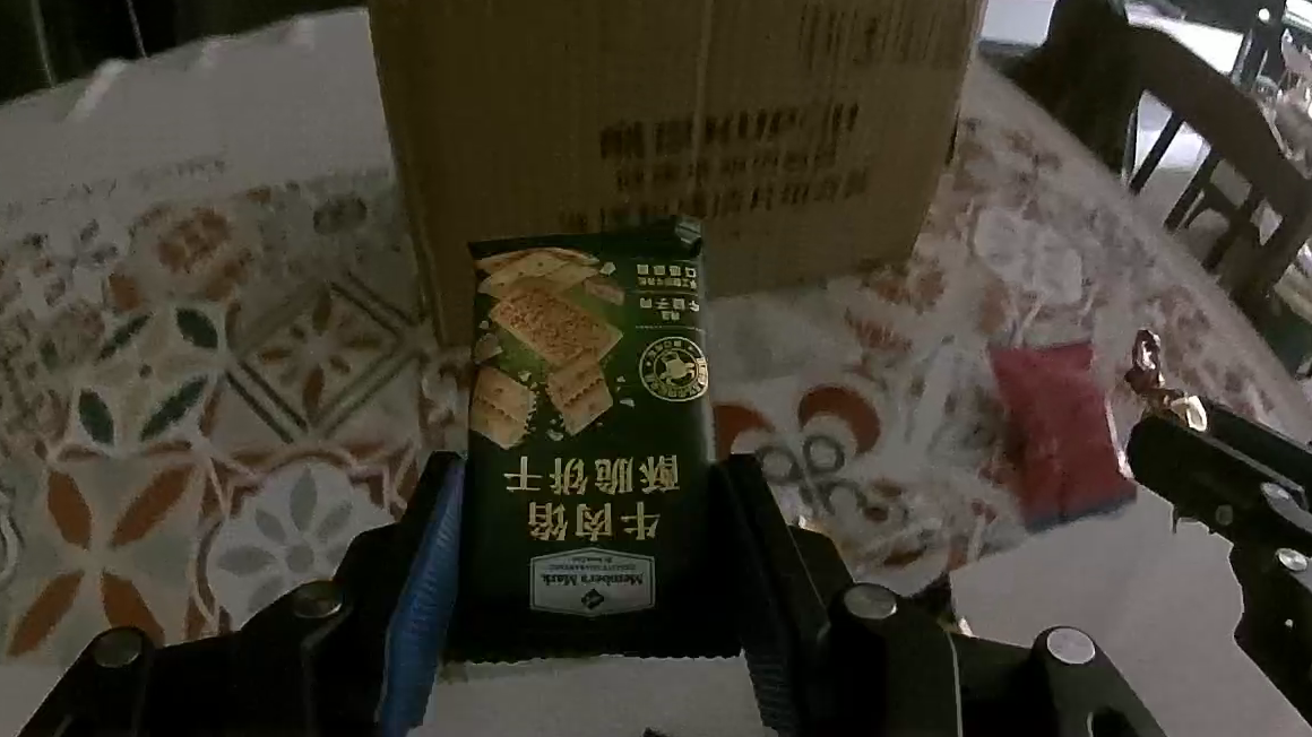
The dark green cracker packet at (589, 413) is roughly four centimetres across.
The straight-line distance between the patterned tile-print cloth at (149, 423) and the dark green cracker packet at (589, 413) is twenty-three centimetres.
